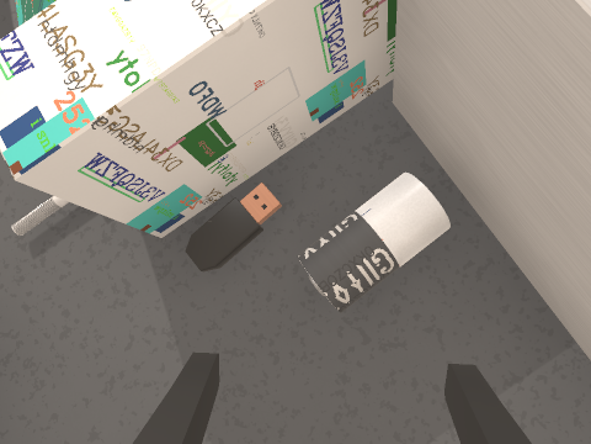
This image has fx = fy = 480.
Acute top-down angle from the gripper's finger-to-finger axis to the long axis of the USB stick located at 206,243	43 degrees
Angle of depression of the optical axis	74 degrees
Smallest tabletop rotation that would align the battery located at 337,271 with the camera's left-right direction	37 degrees
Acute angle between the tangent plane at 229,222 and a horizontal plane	0 degrees
